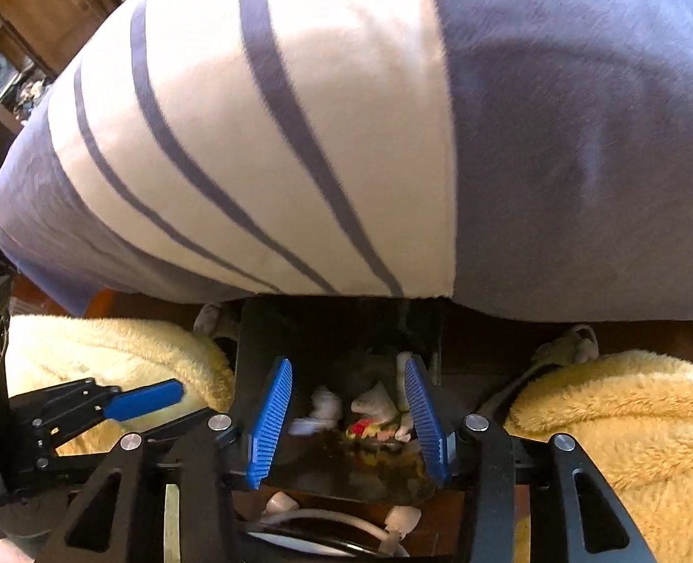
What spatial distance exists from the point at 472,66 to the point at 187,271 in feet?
0.774

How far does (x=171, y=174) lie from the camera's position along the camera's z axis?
0.109m

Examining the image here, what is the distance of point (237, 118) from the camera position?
0.272 feet

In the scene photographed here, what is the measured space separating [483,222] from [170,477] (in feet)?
0.443

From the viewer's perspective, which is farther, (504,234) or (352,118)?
(504,234)

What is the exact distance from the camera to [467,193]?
0.319 feet

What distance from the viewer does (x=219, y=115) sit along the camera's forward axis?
83mm

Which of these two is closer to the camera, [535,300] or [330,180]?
[330,180]

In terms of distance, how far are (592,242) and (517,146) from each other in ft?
0.205

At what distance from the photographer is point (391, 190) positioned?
0.105 m

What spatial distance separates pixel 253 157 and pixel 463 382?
0.409 metres

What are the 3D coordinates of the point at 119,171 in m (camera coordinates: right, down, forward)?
(-0.106, -0.053, 0.109)

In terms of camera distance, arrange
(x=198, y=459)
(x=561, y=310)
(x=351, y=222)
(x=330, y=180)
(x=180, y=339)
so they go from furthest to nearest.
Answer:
1. (x=180, y=339)
2. (x=561, y=310)
3. (x=351, y=222)
4. (x=330, y=180)
5. (x=198, y=459)

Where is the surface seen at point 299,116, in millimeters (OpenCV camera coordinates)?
(-14, -48, 80)

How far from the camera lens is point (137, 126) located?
0.089m

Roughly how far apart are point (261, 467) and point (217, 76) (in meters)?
0.113

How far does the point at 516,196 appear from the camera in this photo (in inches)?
3.58

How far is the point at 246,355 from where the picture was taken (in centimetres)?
28.8

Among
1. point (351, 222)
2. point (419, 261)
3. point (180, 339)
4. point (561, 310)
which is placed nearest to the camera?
point (351, 222)

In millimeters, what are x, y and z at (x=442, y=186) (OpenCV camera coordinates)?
(32, -32, 97)

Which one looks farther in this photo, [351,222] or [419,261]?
[419,261]

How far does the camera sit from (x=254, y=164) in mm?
102

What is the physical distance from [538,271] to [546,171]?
0.077m
